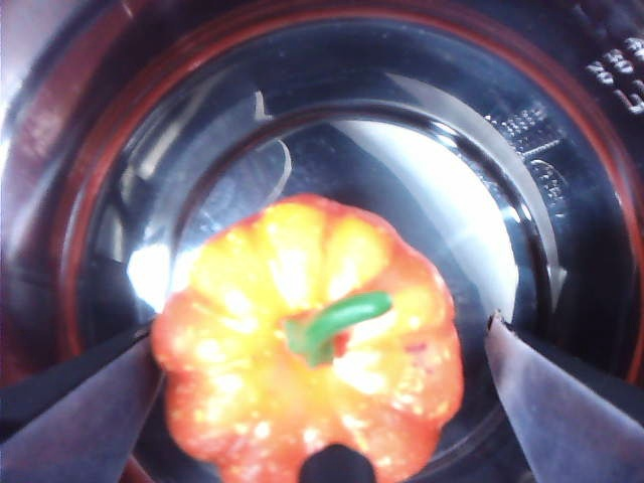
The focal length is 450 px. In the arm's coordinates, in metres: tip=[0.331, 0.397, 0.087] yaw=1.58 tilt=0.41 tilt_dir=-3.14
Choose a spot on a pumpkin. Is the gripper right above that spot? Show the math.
Pumpkin: at (307, 343)
Spot straight below the gripper: (329, 327)
Gap right in the picture ≈ -0.005 m
Gap up in the picture ≈ 0.004 m
Picture right, in the arm's axes = (cos(yaw), sin(yaw)) = (cos(1.58), sin(1.58)) = (-0.009, 1.000)
Picture up, in the arm's axes = (-sin(yaw), cos(yaw)) = (-1.000, -0.009)
Move = gap right × picture right + gap up × picture up = -0.005 × (-0.009, 1.000) + 0.004 × (-1.000, -0.009) = (-0.004, -0.005) m
New position = tip + move = (0.331, 0.397) + (-0.004, -0.005) = (0.327, 0.392) m
Length of the move = √((-0.004)² + (-0.005)²) = 0.006 m
Lined up (within 0.02 m)? 0.006 < 0.02, so yes
